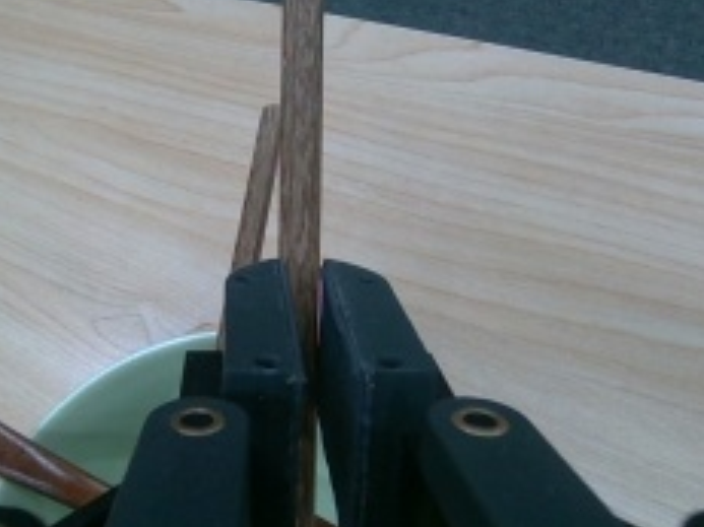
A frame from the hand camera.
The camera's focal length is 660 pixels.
1. Find the depth of the spot at pixel column 13, row 501. In meters, please. Use a full sentence.
Along the camera's viewing axis, the spot at pixel column 13, row 501 is 0.148 meters out.
2. Which object lies further away from the lens, the spot at pixel column 339, row 7 or the spot at pixel column 647, row 315? Use a full sentence.
Of the spot at pixel column 339, row 7 and the spot at pixel column 647, row 315, the more distant from the viewpoint is the spot at pixel column 339, row 7.
3. Please tell me whether the spot at pixel column 47, row 330 or the spot at pixel column 540, row 74 is farther from the camera. Use a full sentence.
Looking at the spot at pixel column 47, row 330 and the spot at pixel column 540, row 74, the one further back is the spot at pixel column 540, row 74.
4. What distance separates the spot at pixel column 230, row 217 from the camera? In meters, please. Use a full sentence.
The distance between the lens and the spot at pixel column 230, row 217 is 0.268 meters.
5. Looking at this photo, what's the depth of the spot at pixel column 96, row 443? In meters, please. Use a full sentence.
The spot at pixel column 96, row 443 lies at roughly 0.162 meters from the camera.
